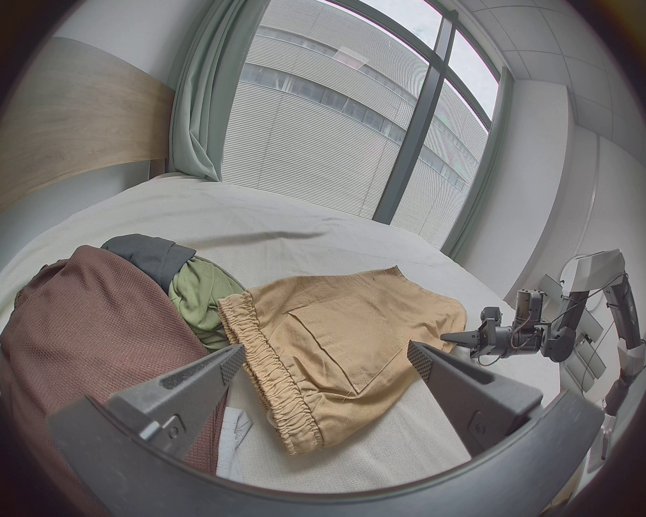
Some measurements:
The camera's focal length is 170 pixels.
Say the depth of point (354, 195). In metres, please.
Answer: It's about 1.293 metres away.
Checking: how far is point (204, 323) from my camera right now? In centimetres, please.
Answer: Somewhere near 15.9 centimetres.
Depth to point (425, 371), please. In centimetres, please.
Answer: About 7.0 centimetres from the camera.
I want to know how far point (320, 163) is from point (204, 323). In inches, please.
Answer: It comes to 46.2 inches.
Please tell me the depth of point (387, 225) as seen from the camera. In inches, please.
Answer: I'd say 53.3 inches.
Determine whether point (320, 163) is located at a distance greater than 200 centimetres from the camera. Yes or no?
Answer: No.
